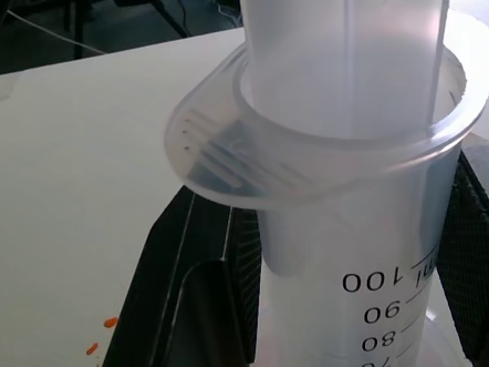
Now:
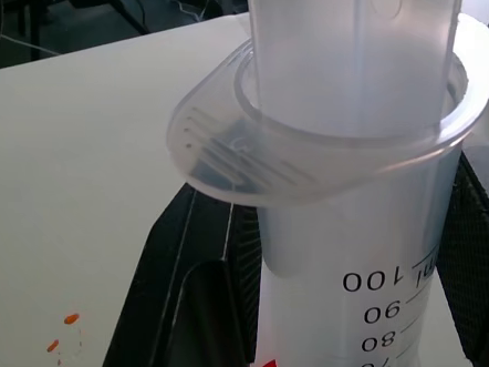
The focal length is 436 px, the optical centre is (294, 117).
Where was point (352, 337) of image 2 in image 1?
moved
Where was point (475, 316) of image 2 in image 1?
on the gripper
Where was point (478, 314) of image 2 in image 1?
on the gripper
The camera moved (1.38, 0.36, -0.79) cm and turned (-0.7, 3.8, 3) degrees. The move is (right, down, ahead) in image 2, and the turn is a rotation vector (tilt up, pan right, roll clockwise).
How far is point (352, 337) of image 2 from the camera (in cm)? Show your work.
Match in image 1: it moved, so can't triangulate
Estimated depth ≈ 8.1 cm
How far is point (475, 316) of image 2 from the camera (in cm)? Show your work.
Match in image 1: it moves with the camera, so can't triangulate
Estimated depth ≈ 6.8 cm
